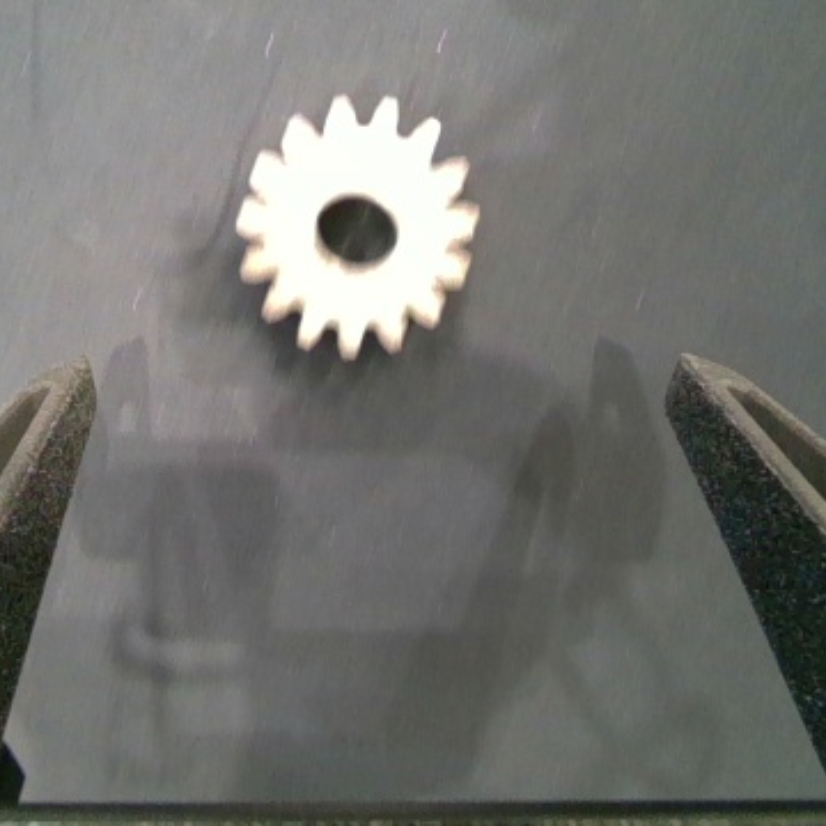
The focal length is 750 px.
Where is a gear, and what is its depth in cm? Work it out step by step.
Location: (386, 260)
Opposite edges: (325, 328), (396, 103)
Span in pixels = √((396 - 325)² + (328 - 103)²) = 236 px
True span ≈ 4.1 cm
Distance = focal length · true span / span in pixels = 750 · 4.1 / 236 = 13.0 cm
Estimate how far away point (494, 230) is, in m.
0.156
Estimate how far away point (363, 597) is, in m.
0.178
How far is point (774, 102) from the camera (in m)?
0.148
